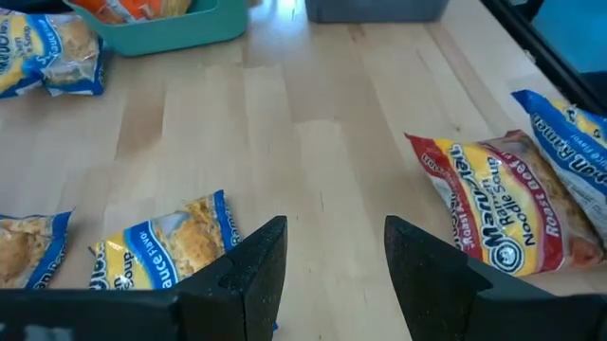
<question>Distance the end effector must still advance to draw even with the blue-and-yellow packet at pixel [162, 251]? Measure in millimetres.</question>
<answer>Still 95 millimetres.</answer>
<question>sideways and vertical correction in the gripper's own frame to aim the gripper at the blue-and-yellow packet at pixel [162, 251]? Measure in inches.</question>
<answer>Aligning the claw with the blue-and-yellow packet at pixel [162, 251] in the gripper frame takes 4.6 inches left and 3.0 inches down.</answer>
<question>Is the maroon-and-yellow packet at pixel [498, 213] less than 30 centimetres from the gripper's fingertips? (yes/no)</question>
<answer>yes</answer>
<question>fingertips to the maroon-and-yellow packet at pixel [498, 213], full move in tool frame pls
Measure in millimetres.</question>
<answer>Move the gripper 122 millimetres right, 43 millimetres down and 93 millimetres forward.</answer>
